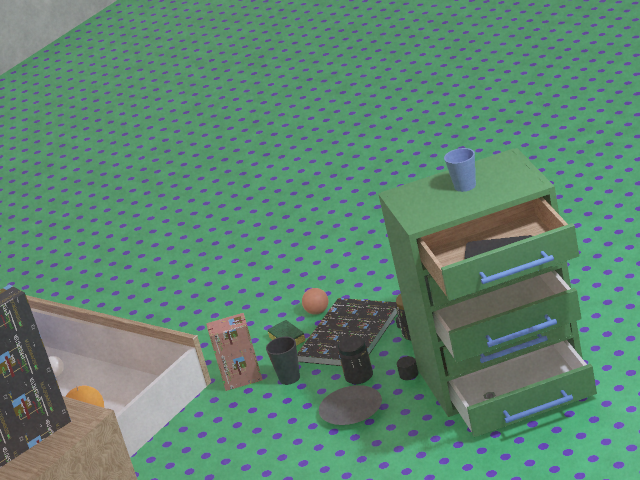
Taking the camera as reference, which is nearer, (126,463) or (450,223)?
(126,463)

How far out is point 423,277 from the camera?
3435 millimetres

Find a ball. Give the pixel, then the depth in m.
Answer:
[315, 301], 4.053 m

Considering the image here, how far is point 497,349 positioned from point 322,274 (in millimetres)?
813

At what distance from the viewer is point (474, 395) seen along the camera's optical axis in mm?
3633

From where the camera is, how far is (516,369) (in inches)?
145.01

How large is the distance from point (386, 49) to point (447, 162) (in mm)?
2013

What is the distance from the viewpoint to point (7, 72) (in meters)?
5.972

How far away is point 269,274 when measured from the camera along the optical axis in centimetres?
431.5

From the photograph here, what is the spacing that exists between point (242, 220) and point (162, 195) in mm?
355

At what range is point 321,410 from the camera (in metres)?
3.709

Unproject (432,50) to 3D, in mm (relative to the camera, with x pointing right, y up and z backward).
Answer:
(368, 620, -5329)

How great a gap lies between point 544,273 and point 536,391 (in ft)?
0.834

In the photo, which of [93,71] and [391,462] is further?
[93,71]

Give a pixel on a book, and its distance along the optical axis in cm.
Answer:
(346, 325), 398.5 cm

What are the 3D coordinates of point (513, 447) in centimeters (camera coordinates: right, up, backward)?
(41.2, -44.2, -347.2)

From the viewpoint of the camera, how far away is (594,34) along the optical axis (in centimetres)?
516.8

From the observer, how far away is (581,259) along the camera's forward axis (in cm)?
405.1

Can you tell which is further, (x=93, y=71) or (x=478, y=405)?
(x=93, y=71)
